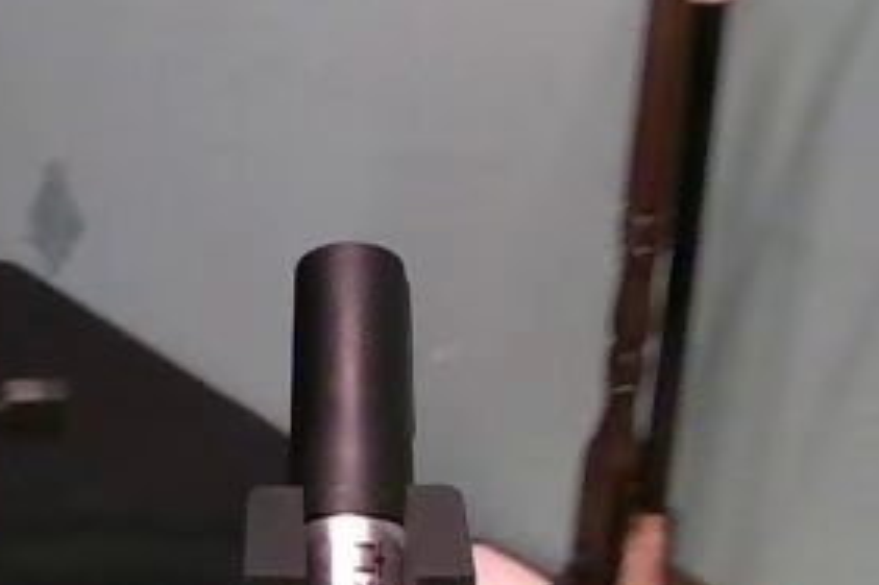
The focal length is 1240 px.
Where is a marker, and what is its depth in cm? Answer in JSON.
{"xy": [348, 320], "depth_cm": 17.2}
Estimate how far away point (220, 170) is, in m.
0.653
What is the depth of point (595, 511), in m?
0.345
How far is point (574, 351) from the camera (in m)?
0.490
